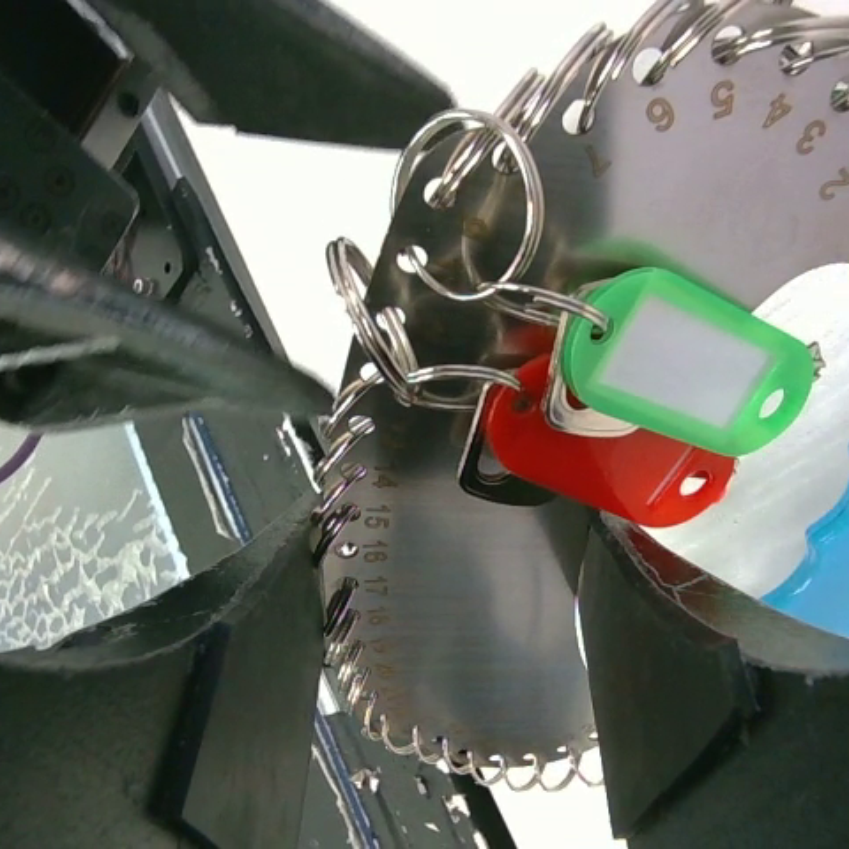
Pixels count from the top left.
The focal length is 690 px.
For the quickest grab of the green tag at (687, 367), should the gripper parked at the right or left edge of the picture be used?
right
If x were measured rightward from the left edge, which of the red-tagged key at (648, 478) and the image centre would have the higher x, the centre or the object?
the object
